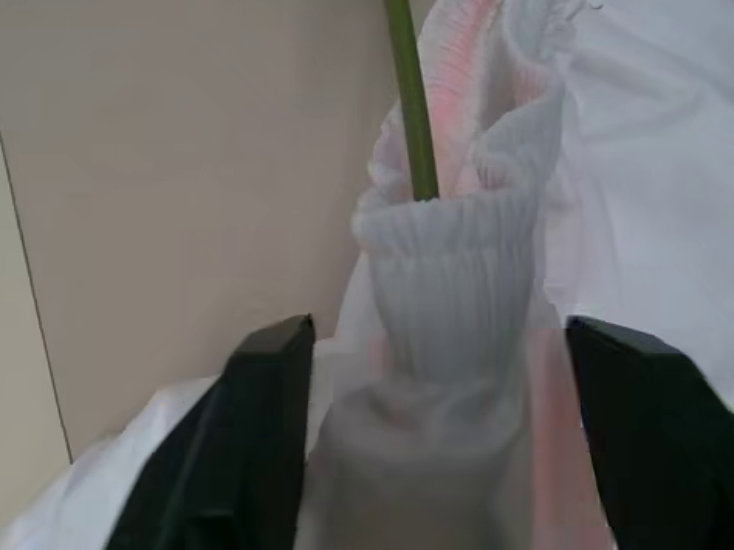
depth at the point at (631, 253):
21.8 centimeters.
range to the point at (16, 324):
26.9 centimeters.
estimated depth of the point at (277, 285):
24.1 centimeters.
the point at (279, 285) depth:
24.0 centimeters.
depth of the point at (675, 115):
22.6 centimeters.
depth to the point at (298, 473):
8.6 centimeters.
depth at the point at (75, 436):
24.8 centimeters.
the point at (277, 285) to the point at (675, 115) dist:
16.3 centimeters.
